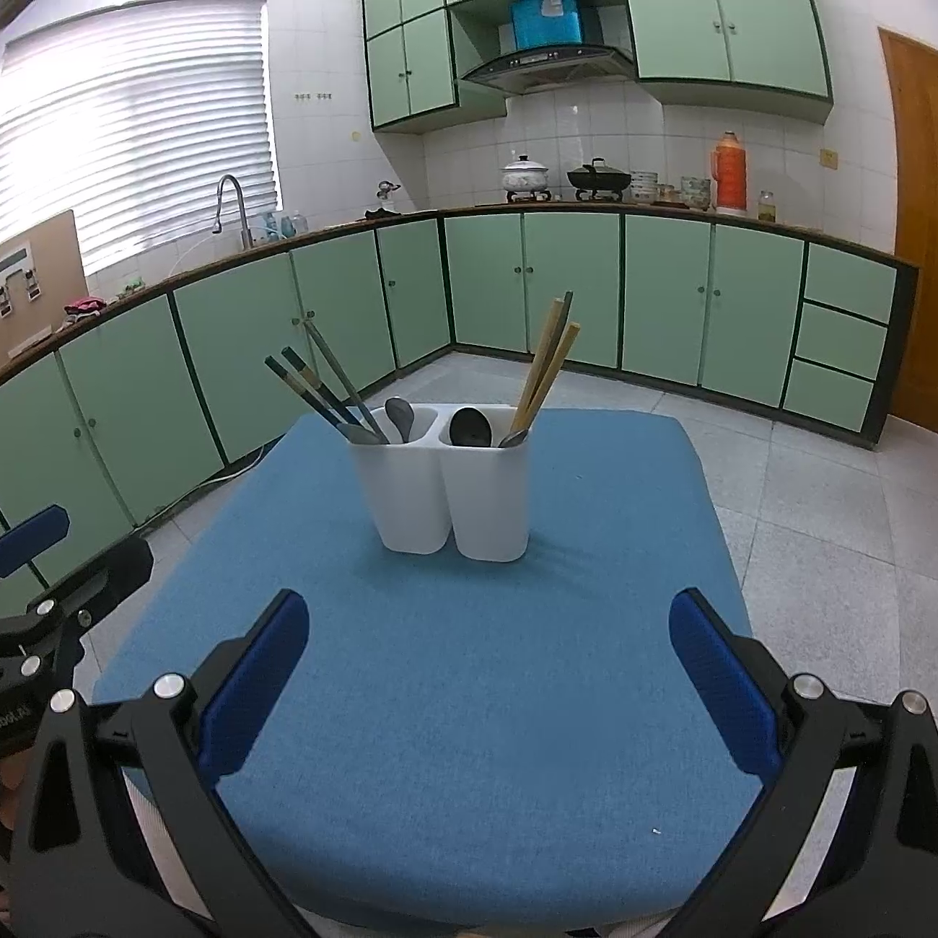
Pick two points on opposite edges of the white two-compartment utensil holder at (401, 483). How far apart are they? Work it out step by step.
Physical size ~ 11.5 cm
Edge pixels: (396, 428), (404, 552)
Size in the image = sqrt((404 - 396)**2 + (552 - 428)**2) = 124 px
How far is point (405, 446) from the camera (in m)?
0.341
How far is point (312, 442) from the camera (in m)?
0.600
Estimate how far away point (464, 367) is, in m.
2.155
